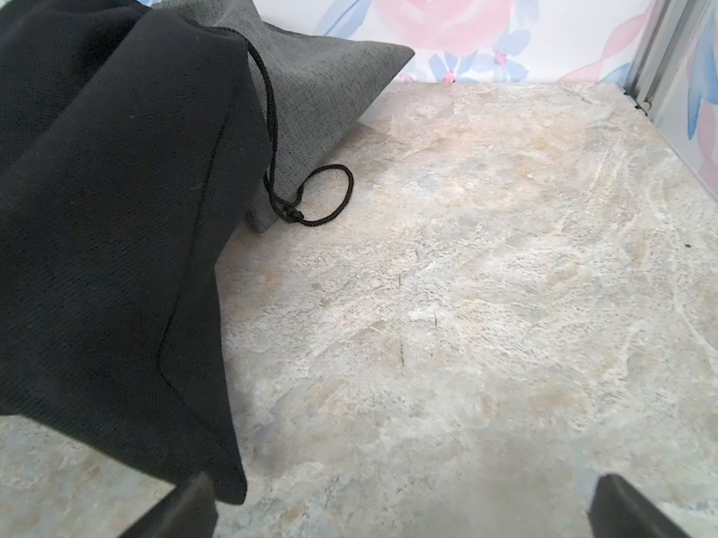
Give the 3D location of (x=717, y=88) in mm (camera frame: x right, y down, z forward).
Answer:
(320, -150, 317)

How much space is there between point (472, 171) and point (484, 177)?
0.011 m

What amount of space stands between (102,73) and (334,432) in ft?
0.547

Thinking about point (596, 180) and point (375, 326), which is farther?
point (596, 180)

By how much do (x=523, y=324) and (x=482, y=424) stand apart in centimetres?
6.5

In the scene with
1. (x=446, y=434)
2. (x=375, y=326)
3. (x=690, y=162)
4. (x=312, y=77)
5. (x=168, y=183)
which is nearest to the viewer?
(x=168, y=183)

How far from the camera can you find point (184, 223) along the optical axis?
167 millimetres

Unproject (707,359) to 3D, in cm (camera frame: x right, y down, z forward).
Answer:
(19.8, 4.9, 20.3)

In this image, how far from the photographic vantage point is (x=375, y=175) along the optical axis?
0.330m

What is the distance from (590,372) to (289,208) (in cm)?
21.9

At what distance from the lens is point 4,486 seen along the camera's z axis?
195 millimetres

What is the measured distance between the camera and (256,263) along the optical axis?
0.273 m

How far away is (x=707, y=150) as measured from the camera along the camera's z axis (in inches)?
12.97

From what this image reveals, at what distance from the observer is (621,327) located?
221mm

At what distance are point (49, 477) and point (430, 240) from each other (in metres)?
0.228

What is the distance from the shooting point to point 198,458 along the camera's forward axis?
0.165 meters

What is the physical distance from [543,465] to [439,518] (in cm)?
5.4

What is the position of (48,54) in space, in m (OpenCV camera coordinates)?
(-0.116, -0.076, 0.168)

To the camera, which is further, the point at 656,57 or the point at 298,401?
the point at 656,57

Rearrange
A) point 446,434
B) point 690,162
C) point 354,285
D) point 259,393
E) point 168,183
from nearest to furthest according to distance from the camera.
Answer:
point 168,183, point 446,434, point 259,393, point 354,285, point 690,162

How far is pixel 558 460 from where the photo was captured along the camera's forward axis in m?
0.177

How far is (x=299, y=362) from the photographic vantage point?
0.222 metres

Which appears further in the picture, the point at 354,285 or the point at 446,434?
the point at 354,285
